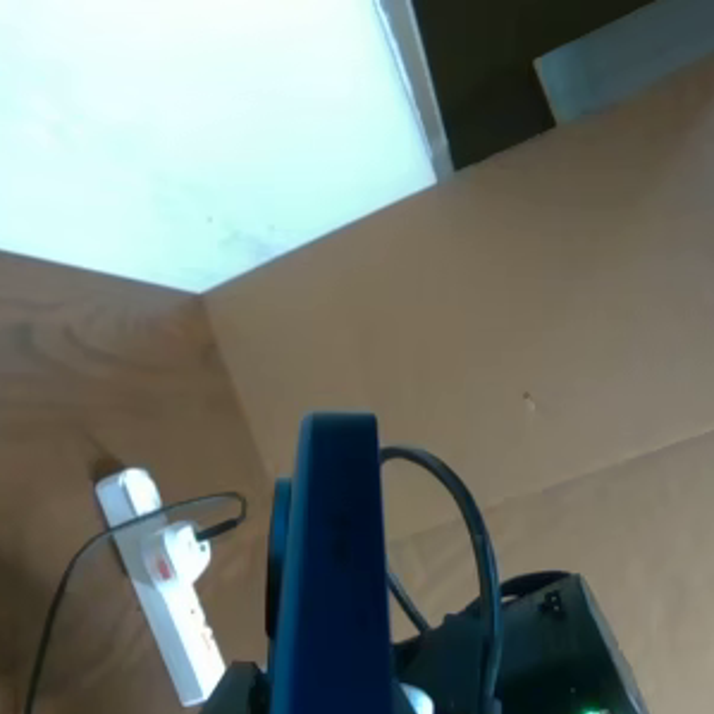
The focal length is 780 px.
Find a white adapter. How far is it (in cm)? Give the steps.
Pixel: (161, 550)
Endpoints: (139, 596), (207, 567)
Apparent size = √((207 - 139)² + (596 - 567)²) = 74 px
Physical size ≈ 6.1 cm
Depth = focal length · physical size / apparent size = 780 · 6.1 / 74 = 64.3 cm
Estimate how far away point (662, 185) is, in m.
0.886
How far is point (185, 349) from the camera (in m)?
0.961
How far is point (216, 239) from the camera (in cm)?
84.1
